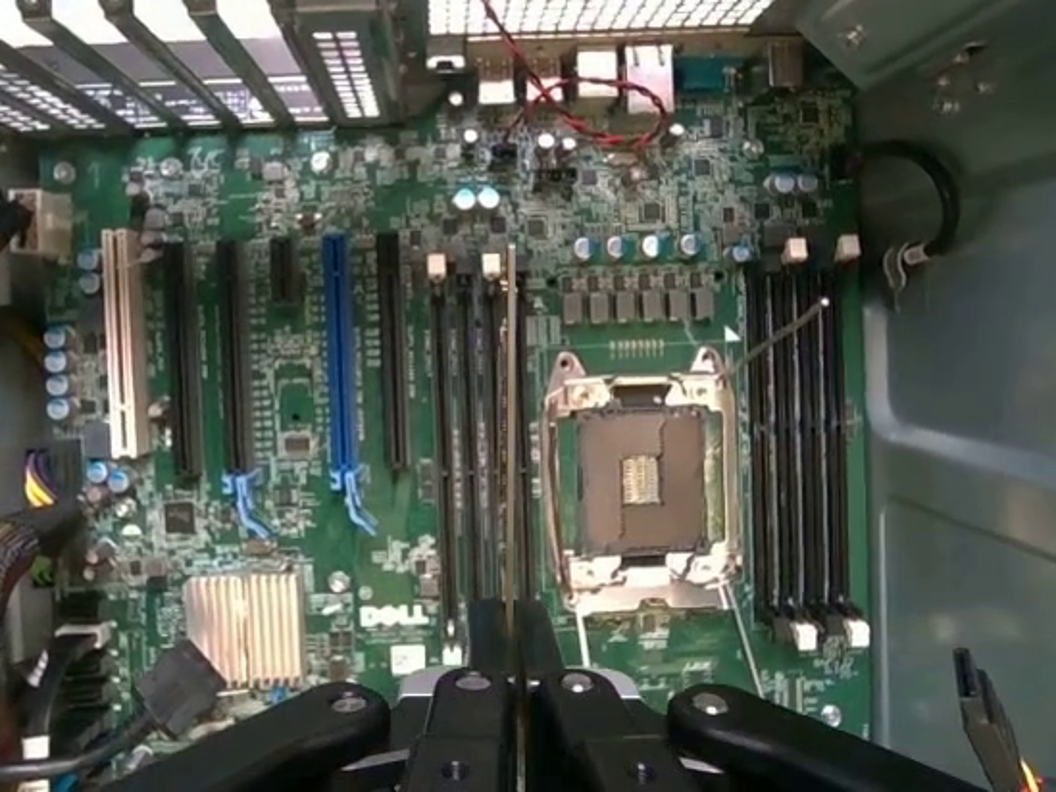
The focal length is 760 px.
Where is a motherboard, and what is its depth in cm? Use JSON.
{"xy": [276, 302], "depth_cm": 29.4}
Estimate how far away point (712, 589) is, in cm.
29.5
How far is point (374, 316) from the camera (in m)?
0.300
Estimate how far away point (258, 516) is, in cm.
30.0
